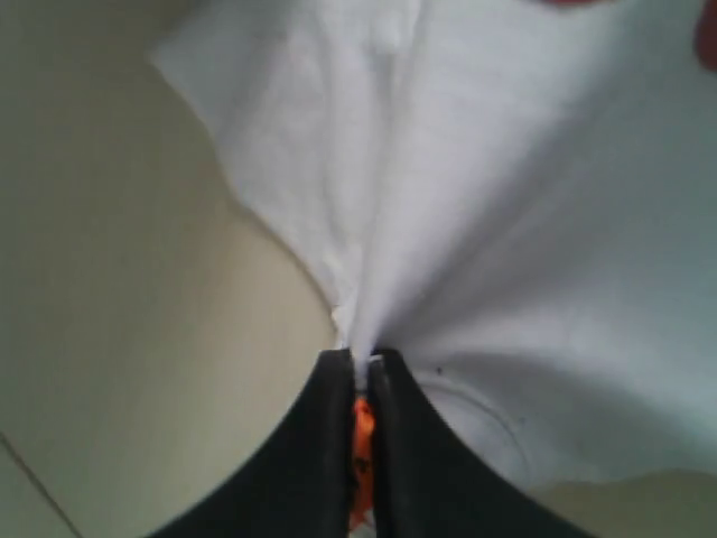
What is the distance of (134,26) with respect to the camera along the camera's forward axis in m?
0.393

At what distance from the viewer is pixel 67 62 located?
0.447m

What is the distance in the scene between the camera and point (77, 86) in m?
0.443

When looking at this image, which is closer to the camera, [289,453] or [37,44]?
[289,453]

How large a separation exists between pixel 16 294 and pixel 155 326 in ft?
0.709

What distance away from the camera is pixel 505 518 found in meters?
0.061

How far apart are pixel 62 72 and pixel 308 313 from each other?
0.305 m

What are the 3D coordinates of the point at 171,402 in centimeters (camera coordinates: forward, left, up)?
(41.7, 13.9, -11.9)

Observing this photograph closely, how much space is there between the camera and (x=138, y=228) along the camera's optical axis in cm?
42.0

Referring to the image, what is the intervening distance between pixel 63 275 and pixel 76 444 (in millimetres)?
155

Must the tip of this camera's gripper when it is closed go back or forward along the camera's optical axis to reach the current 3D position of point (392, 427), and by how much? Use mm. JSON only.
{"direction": "back", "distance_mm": 35}

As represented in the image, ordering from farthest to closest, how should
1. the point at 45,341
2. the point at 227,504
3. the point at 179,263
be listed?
the point at 45,341, the point at 179,263, the point at 227,504

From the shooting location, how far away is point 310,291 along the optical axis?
32.3cm

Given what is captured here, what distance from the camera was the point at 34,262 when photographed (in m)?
0.517

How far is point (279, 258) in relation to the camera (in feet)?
1.100

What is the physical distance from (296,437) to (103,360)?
441mm

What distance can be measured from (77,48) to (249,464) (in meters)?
0.454

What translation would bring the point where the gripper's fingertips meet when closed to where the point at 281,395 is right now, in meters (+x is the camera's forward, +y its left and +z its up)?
(0.227, 0.048, -0.063)

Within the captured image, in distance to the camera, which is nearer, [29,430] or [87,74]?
[87,74]

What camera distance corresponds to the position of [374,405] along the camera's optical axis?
0.321ft

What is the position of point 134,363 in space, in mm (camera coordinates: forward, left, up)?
(441, 176, -95)

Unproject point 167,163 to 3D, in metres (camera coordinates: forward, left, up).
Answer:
(0.390, 0.133, 0.057)

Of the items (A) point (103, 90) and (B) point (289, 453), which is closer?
(B) point (289, 453)

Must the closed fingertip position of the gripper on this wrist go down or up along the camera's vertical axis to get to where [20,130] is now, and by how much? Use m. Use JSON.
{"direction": "up", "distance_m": 0.132}

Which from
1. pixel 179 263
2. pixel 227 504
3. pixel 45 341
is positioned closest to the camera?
pixel 227 504

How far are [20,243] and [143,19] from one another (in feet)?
0.883

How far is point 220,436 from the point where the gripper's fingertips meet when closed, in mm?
300
